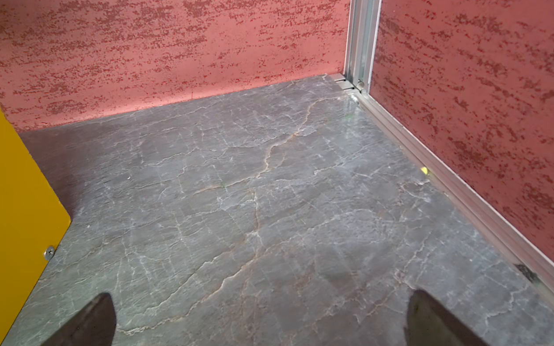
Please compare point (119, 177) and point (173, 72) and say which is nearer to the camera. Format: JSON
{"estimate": "point (119, 177)"}
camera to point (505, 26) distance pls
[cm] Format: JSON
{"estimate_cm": 27.1}
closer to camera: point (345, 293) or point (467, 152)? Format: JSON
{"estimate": "point (345, 293)"}
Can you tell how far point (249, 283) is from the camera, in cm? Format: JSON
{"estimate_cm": 23.0}
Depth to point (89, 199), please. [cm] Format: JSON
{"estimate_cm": 29.4}
